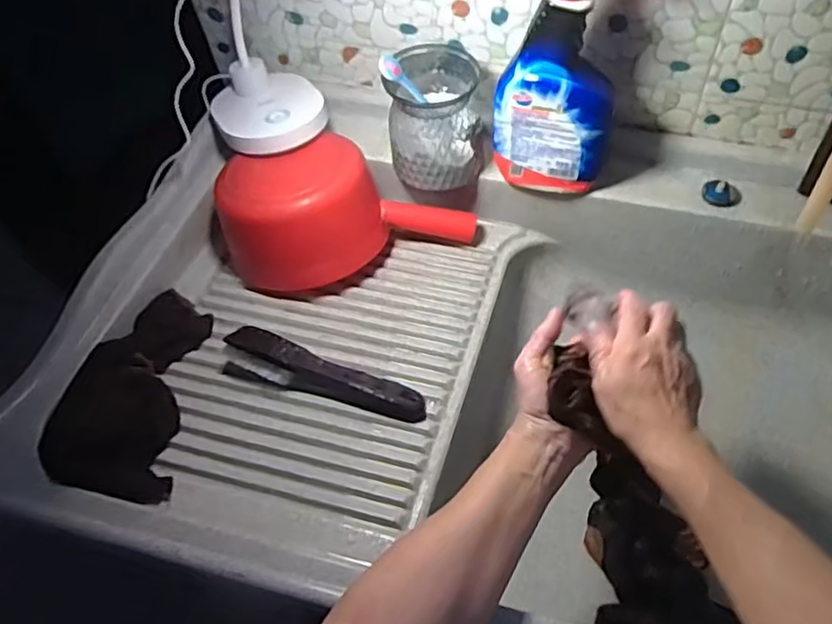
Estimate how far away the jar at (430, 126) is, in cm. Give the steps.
Edges: (433, 42), (432, 192)
Physical size across the line of sight ≈ 16.7 cm
Size in pixels = √((433 − 432)² + (192 − 42)²) = 150 px
Focal length ≈ 660 px
Depth = focal length × physical size ÷ size in pixels = 660 × 16.7 ÷ 150 = 73.5 cm
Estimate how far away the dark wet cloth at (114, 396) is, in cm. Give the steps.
Edges: (172, 288), (120, 499)
Physical size across the line of sight ≈ 20.8 cm
Size in pixels = √((172 − 120)² + (499 − 288)²) = 217 px
Depth = focal length × physical size ÷ size in pixels = 660 × 20.8 ÷ 217 = 63.3 cm
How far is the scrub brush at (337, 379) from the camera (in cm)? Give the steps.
Edges: (224, 337), (425, 418)
Physical size across the line of sight ≈ 21.2 cm
Size in pixels = √((425 − 224)² + (418 − 337)²) = 217 px
Depth = focal length × physical size ÷ size in pixels = 660 × 21.2 ÷ 217 = 64.5 cm
